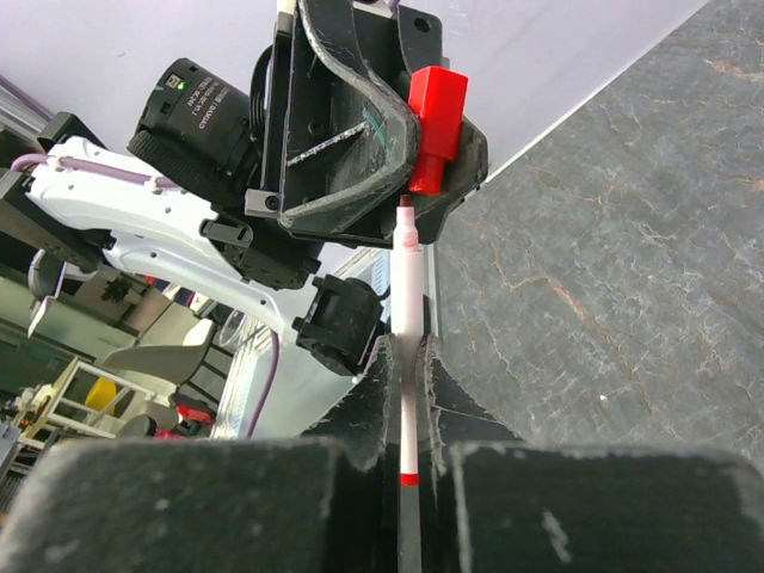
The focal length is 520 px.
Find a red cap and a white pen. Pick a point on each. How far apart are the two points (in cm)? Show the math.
Red cap: at (439, 84), depth ≈ 14.0 cm
White pen: at (407, 256), depth ≈ 14.2 cm
Gap in the image plane ≈ 4.8 cm
Depth gap = 14.2 - 14.0 = 0.2 cm
Total distance = √(gap in the image plane² + depth gap²) = √(4.8² + 0.2²) = 4.8 cm
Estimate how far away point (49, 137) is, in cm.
40.7
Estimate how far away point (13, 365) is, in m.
4.57
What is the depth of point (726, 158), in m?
0.42
